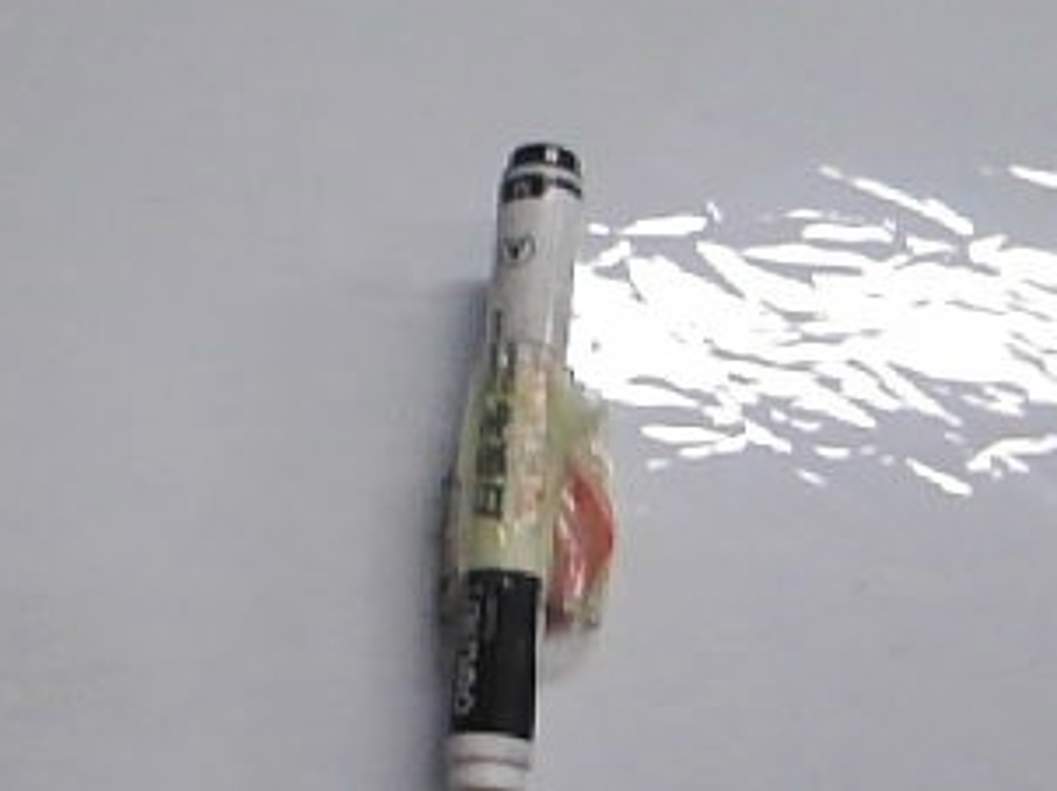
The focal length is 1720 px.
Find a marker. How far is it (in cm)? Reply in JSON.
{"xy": [509, 477], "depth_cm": 29.0}
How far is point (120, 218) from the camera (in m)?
0.34
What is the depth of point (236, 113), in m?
0.34
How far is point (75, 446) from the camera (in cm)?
31.9
